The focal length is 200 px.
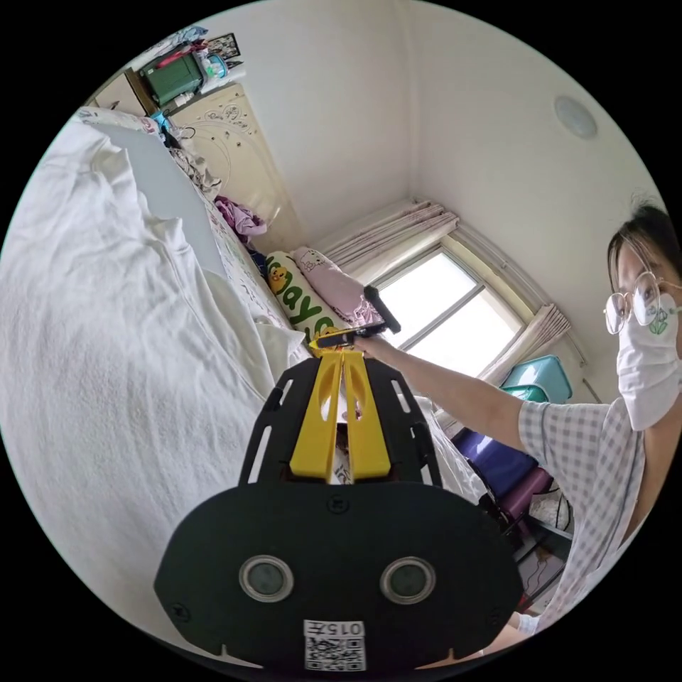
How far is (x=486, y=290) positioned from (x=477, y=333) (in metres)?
0.727

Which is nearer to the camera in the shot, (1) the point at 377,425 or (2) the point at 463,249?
(1) the point at 377,425

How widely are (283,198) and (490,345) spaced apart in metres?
2.881

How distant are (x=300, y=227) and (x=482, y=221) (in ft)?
7.942

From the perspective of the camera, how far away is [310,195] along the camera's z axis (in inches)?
72.95

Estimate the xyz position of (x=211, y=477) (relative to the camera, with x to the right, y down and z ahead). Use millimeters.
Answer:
(-81, 80, 92)

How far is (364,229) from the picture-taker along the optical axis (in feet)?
7.497

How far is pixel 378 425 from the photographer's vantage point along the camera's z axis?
7.6 cm

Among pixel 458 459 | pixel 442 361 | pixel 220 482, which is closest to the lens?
pixel 220 482

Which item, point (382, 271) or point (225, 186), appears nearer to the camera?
point (225, 186)

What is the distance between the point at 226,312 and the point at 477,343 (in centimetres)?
252.8

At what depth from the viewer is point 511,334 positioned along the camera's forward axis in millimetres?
2036

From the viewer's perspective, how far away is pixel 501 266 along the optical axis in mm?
2069

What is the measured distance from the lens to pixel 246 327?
10.96 inches

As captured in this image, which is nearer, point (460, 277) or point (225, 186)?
point (225, 186)

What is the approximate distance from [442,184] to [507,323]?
2145mm

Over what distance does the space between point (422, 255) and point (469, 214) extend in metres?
0.963

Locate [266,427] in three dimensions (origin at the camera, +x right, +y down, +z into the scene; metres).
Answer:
(-0.032, 0.033, 0.076)

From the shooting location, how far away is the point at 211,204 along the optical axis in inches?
38.18

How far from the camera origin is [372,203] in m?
2.402

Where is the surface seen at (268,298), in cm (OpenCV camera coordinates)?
(-41.2, -26.9, 104.8)

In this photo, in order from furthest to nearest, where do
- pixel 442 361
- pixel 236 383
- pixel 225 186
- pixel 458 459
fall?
pixel 442 361 → pixel 225 186 → pixel 458 459 → pixel 236 383

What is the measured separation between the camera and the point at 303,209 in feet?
6.419
